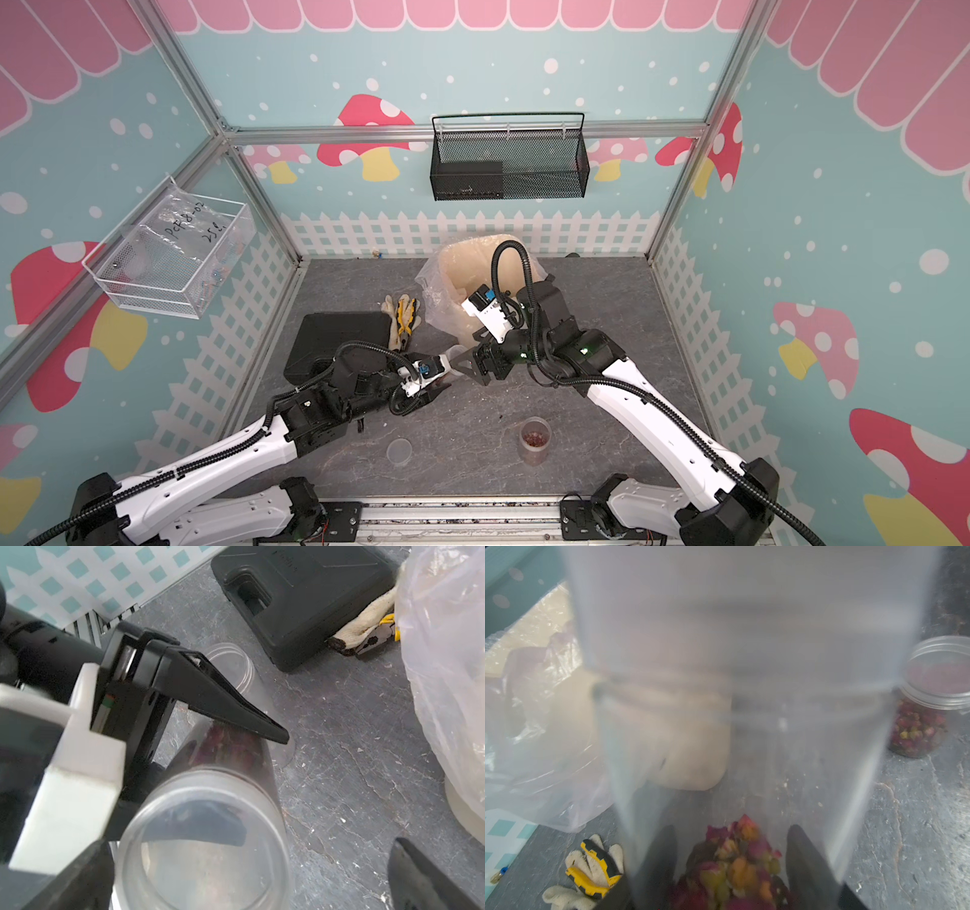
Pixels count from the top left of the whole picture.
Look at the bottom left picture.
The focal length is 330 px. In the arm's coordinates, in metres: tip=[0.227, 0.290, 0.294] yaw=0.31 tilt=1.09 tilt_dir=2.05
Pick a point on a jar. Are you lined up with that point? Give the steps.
Jar: pixel (221, 787)
Spot straight below the gripper: (258, 869)
Offset right in the picture ≈ -0.007 m
Offset up in the picture ≈ 0.019 m
Picture right, in the arm's axes = (cos(yaw), sin(yaw)) = (cos(0.31), sin(0.31)) = (0.952, 0.305)
Picture up, in the arm's axes = (-sin(yaw), cos(yaw)) = (-0.305, 0.952)
Move = offset right × picture right + offset up × picture up = -0.007 × (0.952, 0.305) + 0.019 × (-0.305, 0.952) = (-0.012, 0.016) m
Target = tip + move = (0.227, 0.290) + (-0.012, 0.016) = (0.215, 0.306) m
Length of the move = √((-0.012)² + 0.016²) = 0.02000 m
Lined up (within 0.02 m)? 0.02000 ≥ 0.02, so no
